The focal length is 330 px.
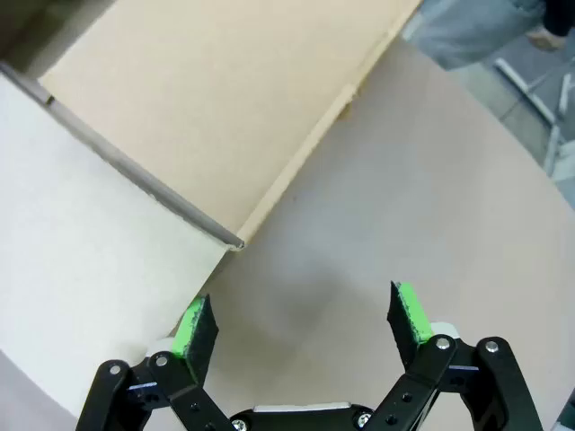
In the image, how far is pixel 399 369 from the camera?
0.830 ft

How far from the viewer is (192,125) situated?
13.3 centimetres

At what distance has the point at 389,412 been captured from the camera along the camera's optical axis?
7.0 cm

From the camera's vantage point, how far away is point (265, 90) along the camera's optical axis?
5.63 inches

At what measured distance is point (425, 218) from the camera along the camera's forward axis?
27.0cm

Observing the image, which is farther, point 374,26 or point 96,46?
point 374,26

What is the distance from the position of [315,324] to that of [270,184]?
0.474 feet

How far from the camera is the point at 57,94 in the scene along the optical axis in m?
0.110

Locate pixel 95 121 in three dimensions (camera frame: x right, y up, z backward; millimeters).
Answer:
(-82, 42, -118)

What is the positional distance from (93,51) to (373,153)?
0.224m

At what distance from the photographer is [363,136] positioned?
270 millimetres

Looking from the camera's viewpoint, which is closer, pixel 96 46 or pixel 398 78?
pixel 96 46

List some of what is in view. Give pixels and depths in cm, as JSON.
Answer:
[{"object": "box", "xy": [207, 99], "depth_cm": 13.4}]

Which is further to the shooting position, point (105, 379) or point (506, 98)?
point (506, 98)

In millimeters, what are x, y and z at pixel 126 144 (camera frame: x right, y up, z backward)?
(-68, 33, -124)

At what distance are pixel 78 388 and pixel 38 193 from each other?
0.329 feet

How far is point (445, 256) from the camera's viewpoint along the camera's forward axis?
0.268 m

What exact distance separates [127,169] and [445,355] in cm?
14.9
